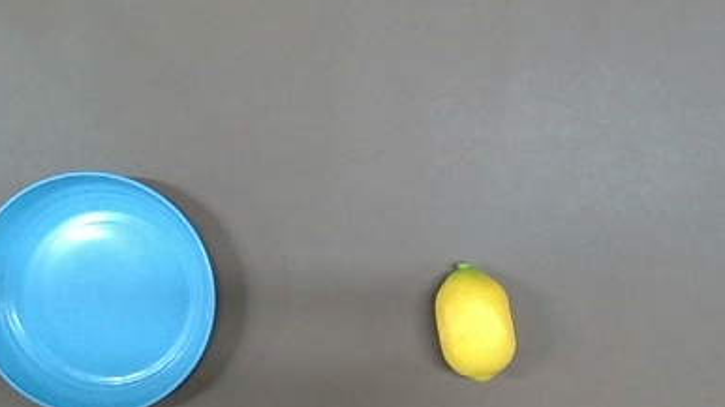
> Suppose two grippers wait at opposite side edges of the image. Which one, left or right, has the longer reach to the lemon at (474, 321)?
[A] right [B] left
B
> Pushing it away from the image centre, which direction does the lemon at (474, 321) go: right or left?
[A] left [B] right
B
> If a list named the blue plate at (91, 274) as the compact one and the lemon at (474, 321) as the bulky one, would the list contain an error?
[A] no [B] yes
B
